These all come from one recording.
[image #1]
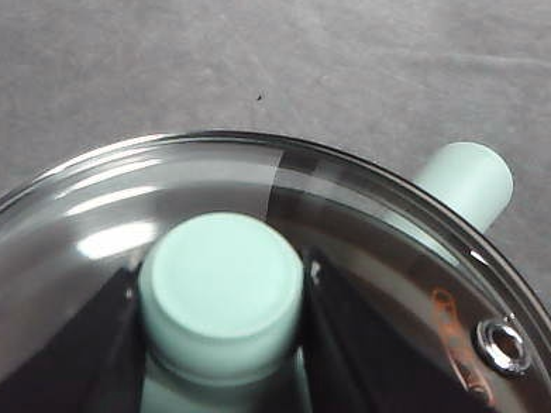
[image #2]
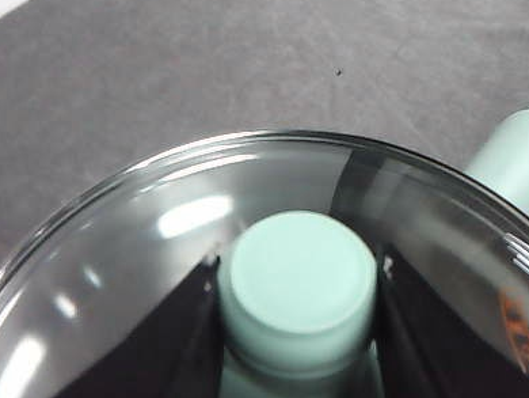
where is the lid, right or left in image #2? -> left
